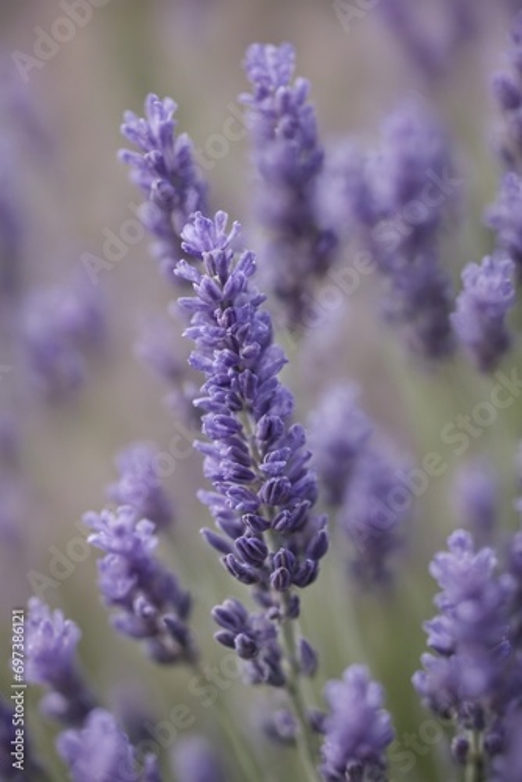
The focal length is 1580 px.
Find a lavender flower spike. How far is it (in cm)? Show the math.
Location: (252, 462)
Edge pixels: (214, 218), (308, 757)
Apparent size = sqrt((308 - 214)**2 + (757 - 218)**2) = 547 px
True size ~ 7.2 cm
Distance = focal length * true size / apparent size = 1580 * 7.2 / 547 = 20.8 cm
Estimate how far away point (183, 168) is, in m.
0.228
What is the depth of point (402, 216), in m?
0.269
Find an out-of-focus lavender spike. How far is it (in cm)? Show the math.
Location: (288, 175)
Edge pixels: (269, 44), (300, 322)
Apparent size = sqrt((300 - 269)**2 + (322 - 44)**2) = 280 px
True size ~ 4.5 cm
Distance = focal length * true size / apparent size = 1580 * 4.5 / 280 = 25.4 cm
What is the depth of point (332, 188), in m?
0.277
